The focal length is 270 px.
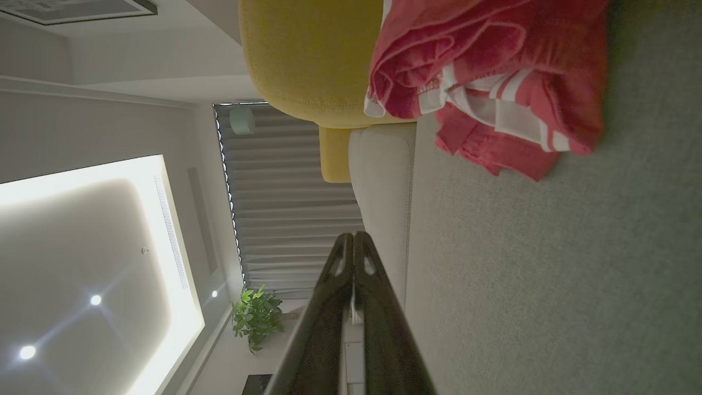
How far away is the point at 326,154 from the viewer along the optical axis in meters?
2.94

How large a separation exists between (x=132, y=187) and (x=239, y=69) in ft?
6.04

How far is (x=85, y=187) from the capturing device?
6.884 feet

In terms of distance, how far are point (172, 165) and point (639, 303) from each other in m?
3.80

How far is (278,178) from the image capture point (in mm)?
3918

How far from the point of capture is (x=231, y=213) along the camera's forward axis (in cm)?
403.3

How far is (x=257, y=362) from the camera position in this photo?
337.1cm

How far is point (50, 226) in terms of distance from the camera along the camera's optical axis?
181.1 centimetres

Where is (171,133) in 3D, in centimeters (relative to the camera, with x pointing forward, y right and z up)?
(310.2, -209.0, 100.5)

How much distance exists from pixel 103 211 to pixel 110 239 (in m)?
0.26

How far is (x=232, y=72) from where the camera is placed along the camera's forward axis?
1694mm

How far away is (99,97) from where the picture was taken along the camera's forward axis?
200.5 cm

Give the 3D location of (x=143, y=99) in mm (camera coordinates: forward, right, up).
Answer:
(2523, -1994, 1154)

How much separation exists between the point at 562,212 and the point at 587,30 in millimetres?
83

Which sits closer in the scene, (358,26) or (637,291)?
(637,291)

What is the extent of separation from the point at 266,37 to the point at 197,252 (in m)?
3.84

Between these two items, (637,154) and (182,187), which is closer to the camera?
(637,154)

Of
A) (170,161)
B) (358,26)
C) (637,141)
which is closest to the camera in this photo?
(637,141)

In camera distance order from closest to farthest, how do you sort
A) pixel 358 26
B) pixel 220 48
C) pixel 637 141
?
pixel 637 141, pixel 358 26, pixel 220 48

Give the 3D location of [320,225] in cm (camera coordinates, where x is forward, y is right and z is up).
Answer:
(418.0, -48.6, -9.2)

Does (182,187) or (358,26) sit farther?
(182,187)

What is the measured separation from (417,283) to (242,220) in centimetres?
410.1

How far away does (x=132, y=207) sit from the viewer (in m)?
2.63
